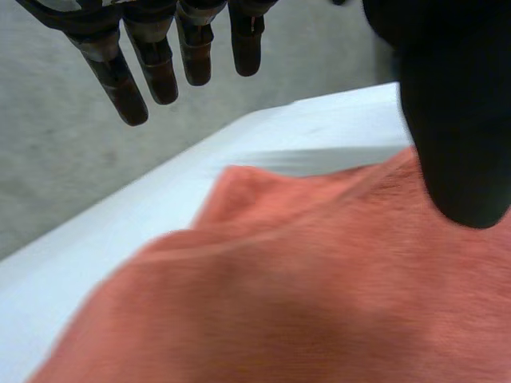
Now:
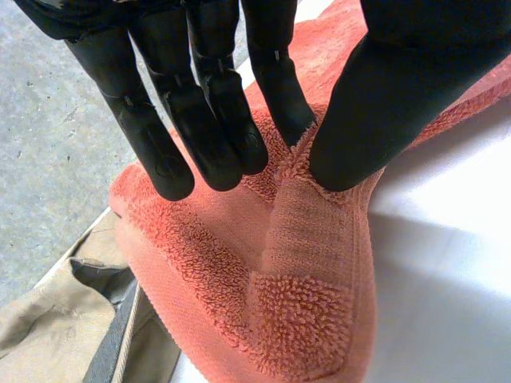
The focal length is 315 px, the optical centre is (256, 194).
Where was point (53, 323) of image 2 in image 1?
out of view
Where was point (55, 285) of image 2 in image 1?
out of view
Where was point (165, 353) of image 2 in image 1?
out of view
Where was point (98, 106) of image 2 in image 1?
out of view
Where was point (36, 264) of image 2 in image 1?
out of view
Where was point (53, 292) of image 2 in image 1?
out of view
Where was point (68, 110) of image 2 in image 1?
out of view
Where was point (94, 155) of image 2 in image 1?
out of view
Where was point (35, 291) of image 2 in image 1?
out of view
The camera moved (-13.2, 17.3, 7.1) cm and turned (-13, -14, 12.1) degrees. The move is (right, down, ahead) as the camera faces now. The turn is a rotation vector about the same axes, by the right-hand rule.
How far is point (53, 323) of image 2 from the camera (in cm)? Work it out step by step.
In image 1: out of view, so can't triangulate
Depth by eye ≈ 22.4 cm
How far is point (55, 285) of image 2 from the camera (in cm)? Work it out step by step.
In image 1: out of view, so can't triangulate
Depth by eye ≈ 20.1 cm
